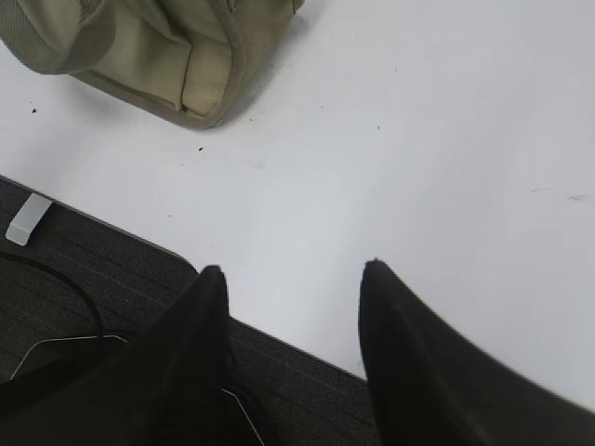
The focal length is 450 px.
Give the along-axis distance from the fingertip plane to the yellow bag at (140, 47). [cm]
25.9 centimeters
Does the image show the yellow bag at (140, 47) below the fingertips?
no
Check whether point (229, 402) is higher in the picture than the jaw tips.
no
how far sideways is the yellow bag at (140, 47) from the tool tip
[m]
0.108 meters to the left
